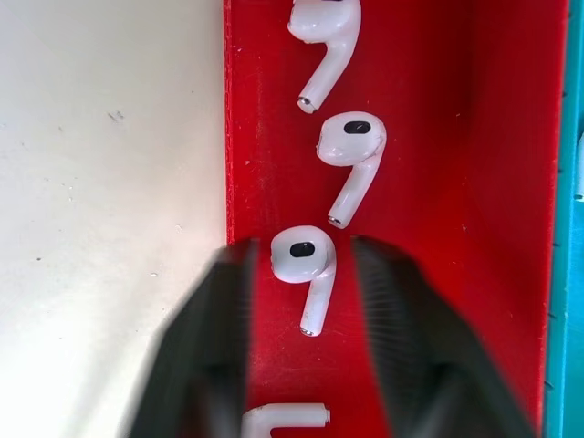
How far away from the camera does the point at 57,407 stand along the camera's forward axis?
0.382 ft

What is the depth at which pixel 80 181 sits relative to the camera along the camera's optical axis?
0.355ft

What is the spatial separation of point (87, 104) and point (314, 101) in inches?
2.62

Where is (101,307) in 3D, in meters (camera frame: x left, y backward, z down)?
(0.059, -0.114, 0.028)

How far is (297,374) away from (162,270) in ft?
0.174

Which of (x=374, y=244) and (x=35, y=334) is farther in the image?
(x=35, y=334)

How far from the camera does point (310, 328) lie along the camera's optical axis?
0.339 feet

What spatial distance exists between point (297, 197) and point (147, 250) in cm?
5.0

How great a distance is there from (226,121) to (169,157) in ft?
0.067

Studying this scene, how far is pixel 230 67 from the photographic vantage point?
0.334 ft

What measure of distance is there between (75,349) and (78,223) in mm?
42

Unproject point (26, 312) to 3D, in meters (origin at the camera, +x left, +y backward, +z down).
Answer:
(0.082, -0.112, 0.030)

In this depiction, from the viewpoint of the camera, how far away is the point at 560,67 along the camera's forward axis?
0.073 metres

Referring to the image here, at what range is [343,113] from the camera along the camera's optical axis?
9.9 cm

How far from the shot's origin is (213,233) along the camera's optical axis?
0.112 meters

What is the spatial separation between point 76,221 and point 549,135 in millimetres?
126

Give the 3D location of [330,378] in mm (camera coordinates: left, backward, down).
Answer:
(-14, -111, 50)

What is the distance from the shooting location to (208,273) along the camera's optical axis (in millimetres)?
81

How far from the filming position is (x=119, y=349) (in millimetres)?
117
